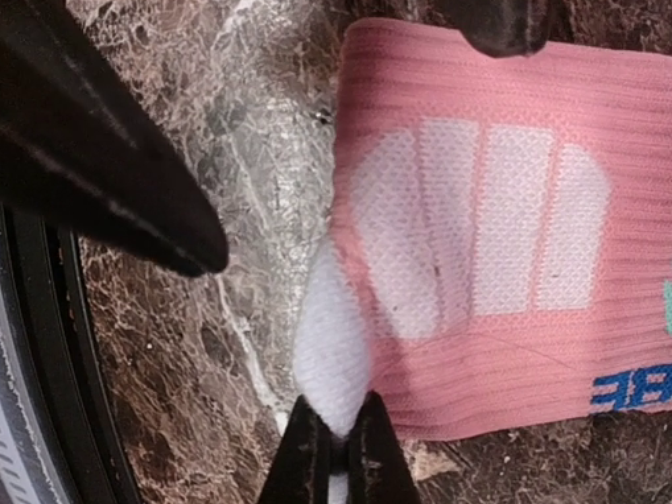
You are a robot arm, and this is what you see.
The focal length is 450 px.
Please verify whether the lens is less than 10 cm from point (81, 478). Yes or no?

no

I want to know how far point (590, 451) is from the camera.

11.7 cm

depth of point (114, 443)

16.7 cm

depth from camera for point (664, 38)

9.0 cm

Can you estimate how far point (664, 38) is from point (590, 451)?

12.3 cm

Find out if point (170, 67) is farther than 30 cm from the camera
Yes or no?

no

